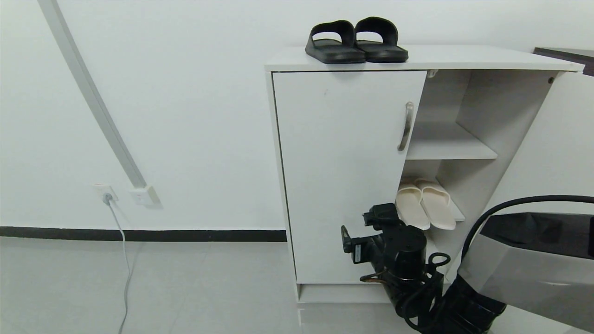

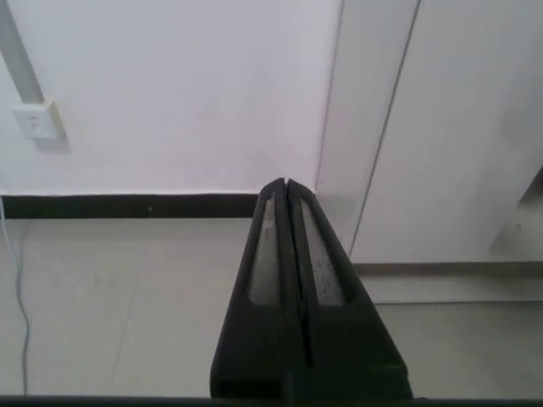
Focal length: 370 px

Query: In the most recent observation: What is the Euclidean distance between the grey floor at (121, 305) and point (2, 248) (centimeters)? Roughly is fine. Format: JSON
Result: {"answer_cm": 27}
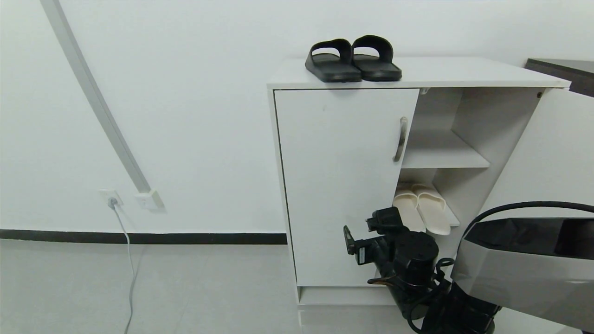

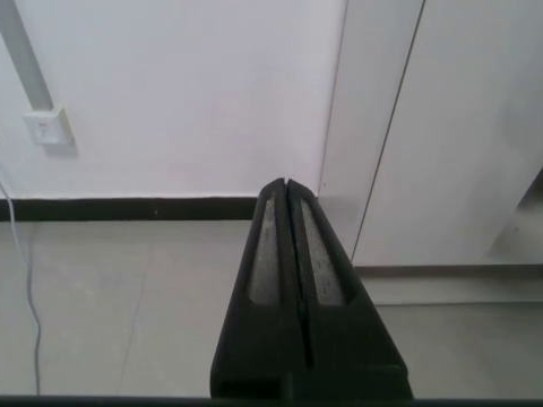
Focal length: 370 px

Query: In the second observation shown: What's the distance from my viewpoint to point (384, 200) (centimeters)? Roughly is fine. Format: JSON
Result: {"answer_cm": 47}
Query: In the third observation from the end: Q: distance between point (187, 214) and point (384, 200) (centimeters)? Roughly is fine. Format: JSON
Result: {"answer_cm": 41}
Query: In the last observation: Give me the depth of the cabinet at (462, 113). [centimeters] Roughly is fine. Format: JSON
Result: {"answer_cm": 41}
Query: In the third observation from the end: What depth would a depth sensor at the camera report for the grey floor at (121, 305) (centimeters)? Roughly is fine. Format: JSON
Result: {"answer_cm": 61}
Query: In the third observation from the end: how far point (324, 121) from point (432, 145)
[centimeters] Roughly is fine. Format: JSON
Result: {"answer_cm": 25}
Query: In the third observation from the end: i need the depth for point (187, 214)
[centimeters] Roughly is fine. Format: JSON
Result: {"answer_cm": 73}
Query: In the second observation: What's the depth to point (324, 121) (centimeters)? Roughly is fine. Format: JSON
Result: {"answer_cm": 64}
